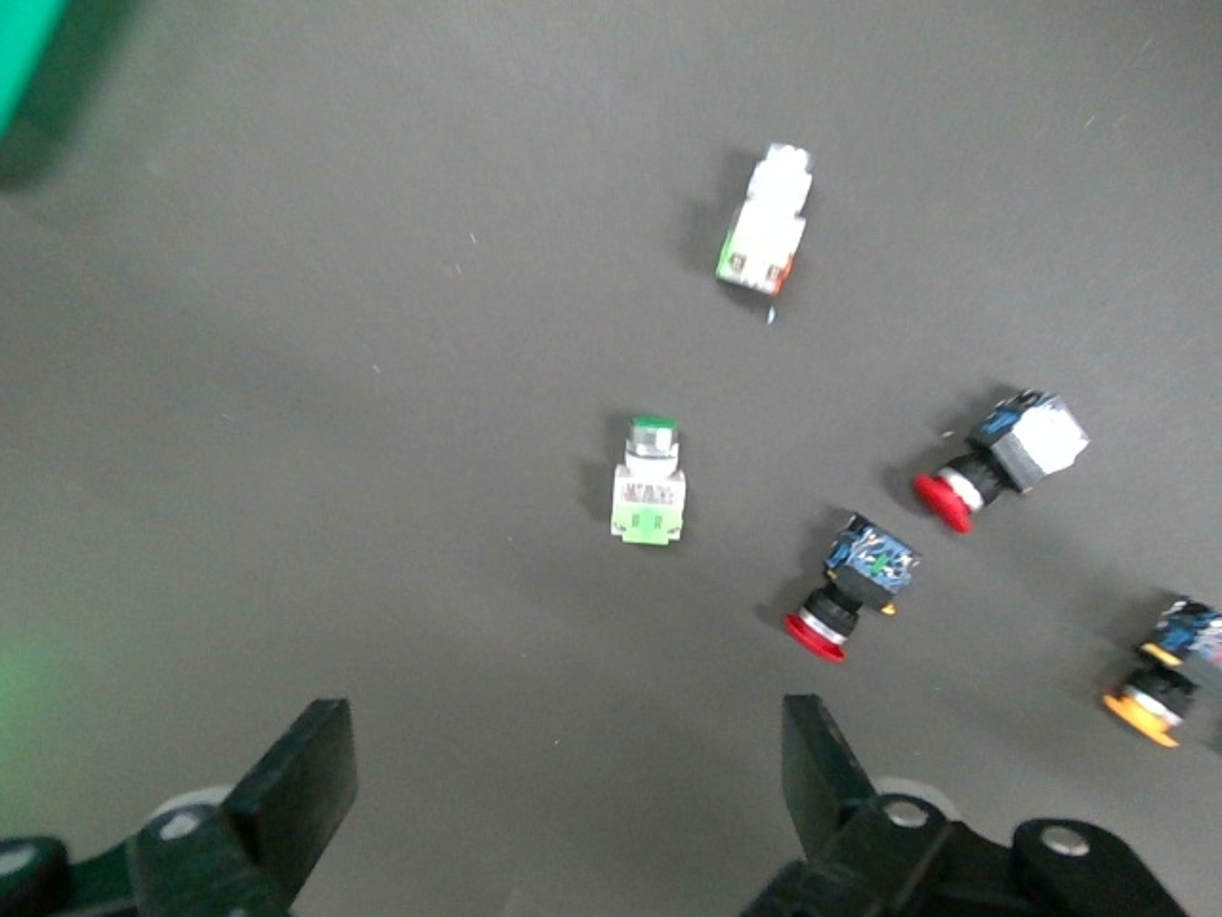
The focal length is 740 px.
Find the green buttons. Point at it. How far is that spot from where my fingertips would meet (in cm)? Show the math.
Where the fingertips would meet: pixel (570, 746), depth: about 16.4 cm
Green buttons: pixel (650, 480), depth: about 37.8 cm
Ahead = object depth - fingertip depth = 37.8 - 16.4 = 21.4 cm
Right of the fingertips: about 2.7 cm
Down from the fingertips: about -5.5 cm
Total distance = sqrt(ahead^2 + right^2 + down^2) = sqrt(21.4^2 + 2.7^2 + (-5.5)^2) = 22.3 cm
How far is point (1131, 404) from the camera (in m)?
0.390
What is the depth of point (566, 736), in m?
0.450
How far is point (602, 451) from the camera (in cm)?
40.5
